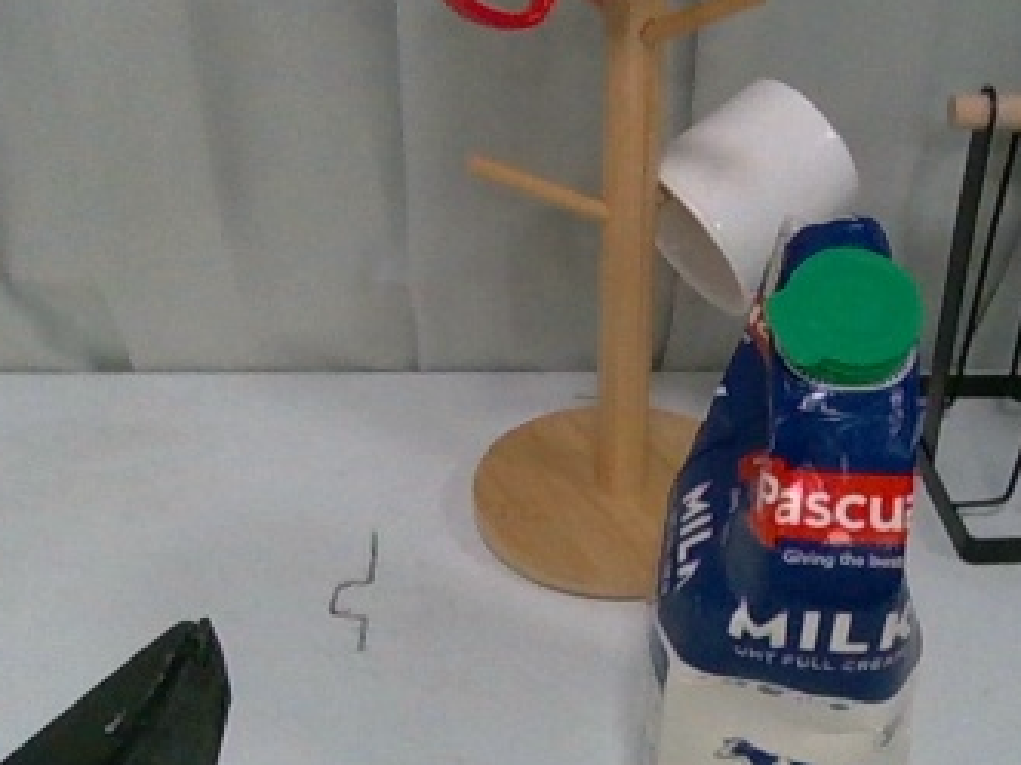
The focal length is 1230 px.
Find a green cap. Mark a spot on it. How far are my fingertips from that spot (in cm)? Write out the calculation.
Where the fingertips would meet: pixel (700, 634), depth ~ 10.2 cm
Green cap: pixel (844, 317), depth ~ 26.1 cm
Forward = object depth - fingertip depth = 26.1 - 10.2 = 15.9 cm
Right of the fingertips ~ 4.4 cm
Down from the fingertips ~ -3.4 cm
Straight-line distance = sqrt(forward**2 + right**2 + down**2) = sqrt(15.9**2 + 4.4**2 + (-3.4)**2) = 16.8 cm
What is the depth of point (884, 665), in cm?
29.1
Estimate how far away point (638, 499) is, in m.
0.513
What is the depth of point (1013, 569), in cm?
50.7
